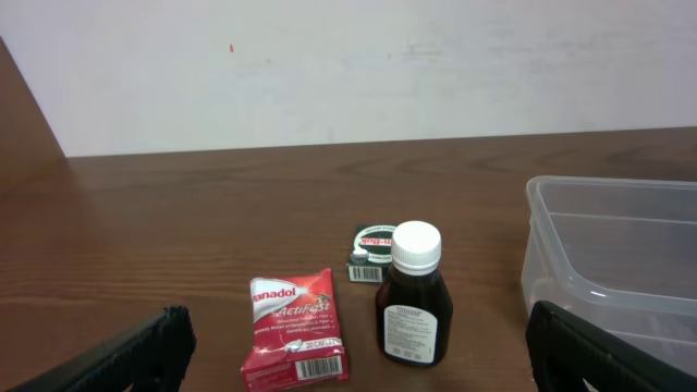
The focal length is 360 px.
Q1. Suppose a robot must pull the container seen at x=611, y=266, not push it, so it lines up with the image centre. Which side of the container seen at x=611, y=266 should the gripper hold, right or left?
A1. left

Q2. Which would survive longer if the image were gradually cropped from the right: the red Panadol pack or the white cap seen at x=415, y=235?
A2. the red Panadol pack

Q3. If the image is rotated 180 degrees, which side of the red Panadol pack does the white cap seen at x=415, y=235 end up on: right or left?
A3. left

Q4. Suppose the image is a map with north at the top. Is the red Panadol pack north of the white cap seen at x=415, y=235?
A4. no

